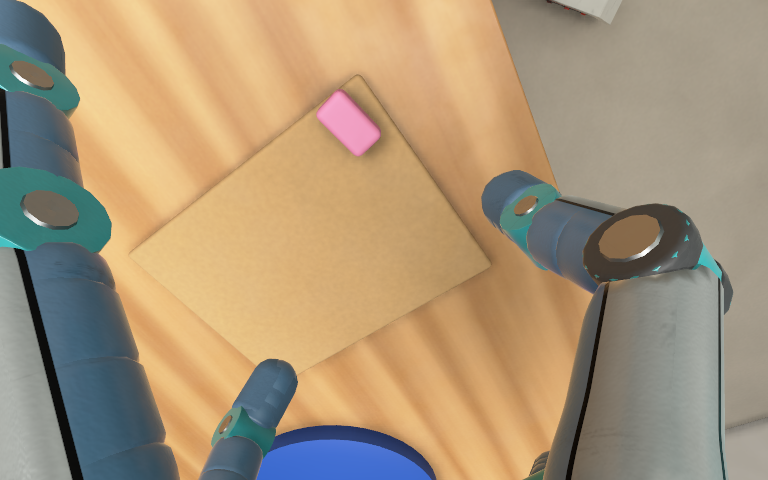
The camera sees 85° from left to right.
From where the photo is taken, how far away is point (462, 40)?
0.293 meters

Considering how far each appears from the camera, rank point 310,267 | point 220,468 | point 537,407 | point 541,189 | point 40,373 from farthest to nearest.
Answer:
point 537,407
point 310,267
point 220,468
point 541,189
point 40,373

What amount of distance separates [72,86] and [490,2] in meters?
0.280

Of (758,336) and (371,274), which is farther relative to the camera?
(758,336)

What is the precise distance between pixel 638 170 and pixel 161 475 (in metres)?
1.298

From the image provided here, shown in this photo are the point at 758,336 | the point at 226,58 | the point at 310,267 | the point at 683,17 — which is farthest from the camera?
the point at 758,336

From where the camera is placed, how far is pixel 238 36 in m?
0.292

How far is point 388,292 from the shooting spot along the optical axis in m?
0.386

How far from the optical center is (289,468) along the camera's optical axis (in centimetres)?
48.4

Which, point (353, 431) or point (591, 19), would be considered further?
point (591, 19)

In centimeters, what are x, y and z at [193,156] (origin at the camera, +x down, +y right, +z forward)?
(-6.7, -15.2, 33.3)

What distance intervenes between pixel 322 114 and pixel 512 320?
0.876 feet

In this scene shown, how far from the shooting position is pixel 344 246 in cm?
36.3

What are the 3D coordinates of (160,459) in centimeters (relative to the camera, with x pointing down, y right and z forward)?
(2.3, -2.4, 4.4)

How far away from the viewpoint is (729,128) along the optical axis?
41.76 inches

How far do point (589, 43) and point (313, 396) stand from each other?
38.61 inches

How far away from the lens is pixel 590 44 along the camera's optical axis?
0.969 meters

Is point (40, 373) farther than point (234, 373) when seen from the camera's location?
No

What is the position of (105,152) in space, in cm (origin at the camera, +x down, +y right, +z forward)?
(-7.0, -22.2, 33.2)

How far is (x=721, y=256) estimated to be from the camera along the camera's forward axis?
1.240 m

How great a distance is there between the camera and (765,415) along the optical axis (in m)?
1.570

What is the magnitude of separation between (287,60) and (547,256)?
277 millimetres
